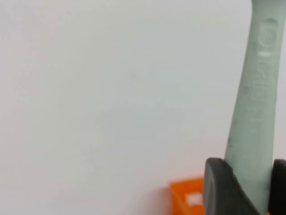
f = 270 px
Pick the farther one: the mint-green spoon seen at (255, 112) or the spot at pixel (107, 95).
spot at pixel (107, 95)
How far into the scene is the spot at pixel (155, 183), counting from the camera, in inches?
20.1
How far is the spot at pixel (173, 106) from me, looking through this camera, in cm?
48.9
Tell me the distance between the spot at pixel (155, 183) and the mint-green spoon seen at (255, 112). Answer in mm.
427
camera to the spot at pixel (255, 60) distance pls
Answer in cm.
10.8
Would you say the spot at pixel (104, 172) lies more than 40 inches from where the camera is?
no
